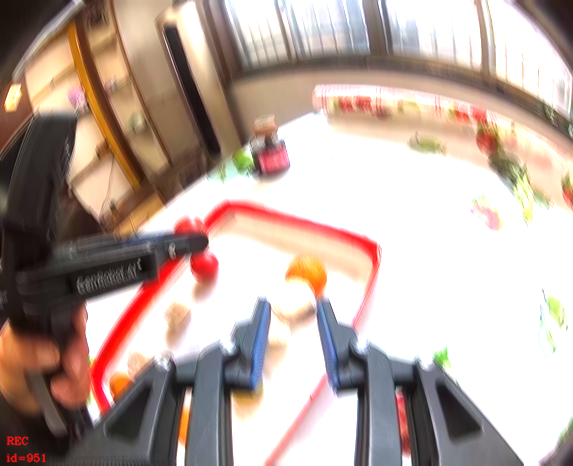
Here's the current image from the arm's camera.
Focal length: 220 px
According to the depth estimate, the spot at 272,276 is 21.8cm from the camera.
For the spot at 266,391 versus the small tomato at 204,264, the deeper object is the small tomato at 204,264.
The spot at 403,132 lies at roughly 38.7cm from the camera.
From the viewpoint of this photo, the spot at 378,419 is 4.1cm away.
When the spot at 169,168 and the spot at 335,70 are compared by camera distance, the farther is the spot at 169,168.
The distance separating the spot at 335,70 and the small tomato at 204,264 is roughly 139.3cm.
